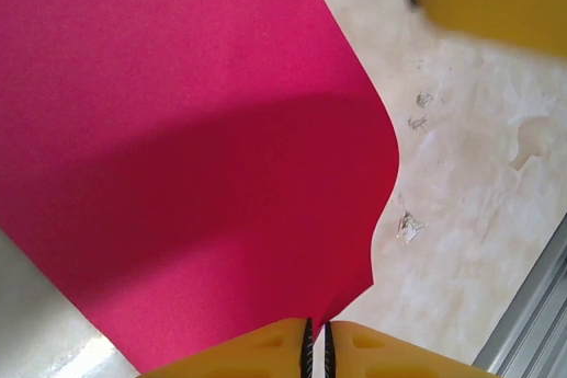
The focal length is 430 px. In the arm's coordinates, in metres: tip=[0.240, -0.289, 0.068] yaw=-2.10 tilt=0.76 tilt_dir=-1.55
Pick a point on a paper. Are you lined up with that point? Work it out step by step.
Paper: at (183, 133)
Spot straight below the gripper: (214, 282)
Gap right in the image ≈ -0.008 m
Gap up in the image ≈ 0.046 m
Image right, in the arm's axes = (cos(yaw), sin(yaw)) = (cos(-2.10), sin(-2.10)) = (-0.505, -0.863)
Image up, in the arm's axes = (-sin(yaw), cos(yaw)) = (0.863, -0.505)
Move = gap right · image right + gap up · image up = -0.008 · (-0.505, -0.863) + 0.046 · (0.863, -0.505) = (0.044, -0.016) m
Goal = tip + move = (0.240, -0.289) + (0.044, -0.016) = (0.284, -0.305) m
Length of the move = √(0.044² + (-0.016)²) = 0.047 m
Lined up (within 0.02 m)? 0.047 ≥ 0.02, so no
